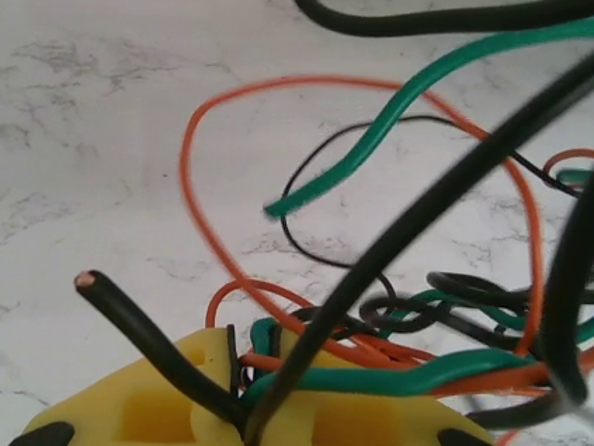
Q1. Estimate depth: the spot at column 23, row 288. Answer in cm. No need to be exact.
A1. Approximately 29 centimetres

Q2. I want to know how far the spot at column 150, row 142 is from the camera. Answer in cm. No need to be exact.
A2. Approximately 32 centimetres

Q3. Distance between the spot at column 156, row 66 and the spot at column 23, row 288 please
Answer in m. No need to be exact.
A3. Approximately 0.15 metres

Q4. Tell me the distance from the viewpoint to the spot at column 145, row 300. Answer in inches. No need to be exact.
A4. Approximately 12 inches

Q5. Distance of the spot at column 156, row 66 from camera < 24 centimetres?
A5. No

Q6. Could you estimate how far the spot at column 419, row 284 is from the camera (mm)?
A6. Approximately 349 millimetres

